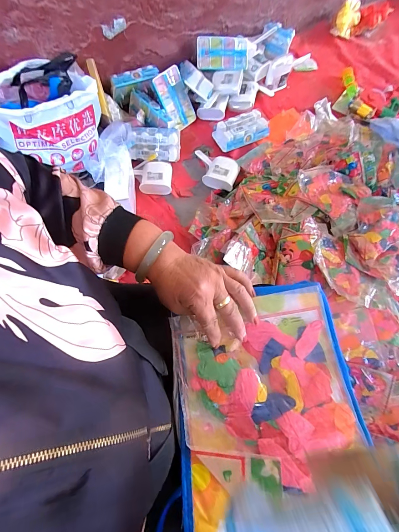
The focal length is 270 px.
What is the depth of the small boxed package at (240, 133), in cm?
97.6
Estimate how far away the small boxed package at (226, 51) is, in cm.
99.4
